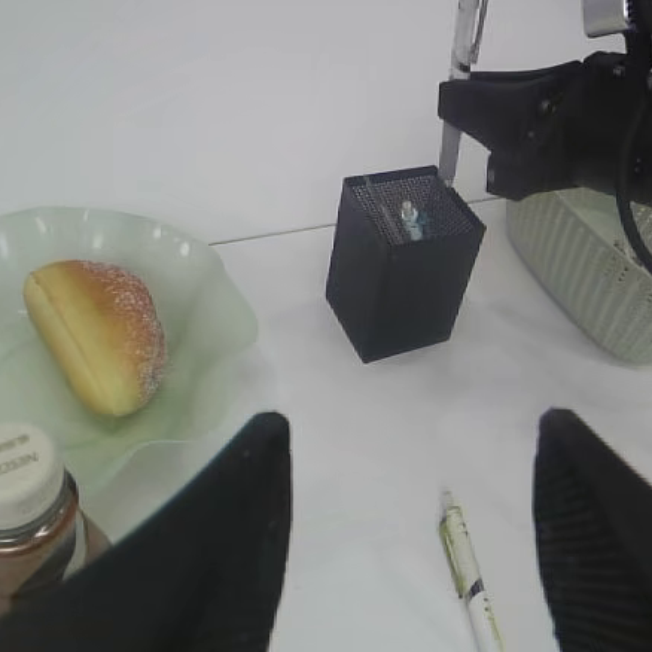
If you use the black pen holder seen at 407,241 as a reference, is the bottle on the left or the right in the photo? left
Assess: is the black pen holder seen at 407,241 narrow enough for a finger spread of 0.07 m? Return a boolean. false
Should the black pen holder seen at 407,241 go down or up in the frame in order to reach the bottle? down
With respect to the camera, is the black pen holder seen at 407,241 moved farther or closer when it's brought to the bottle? closer
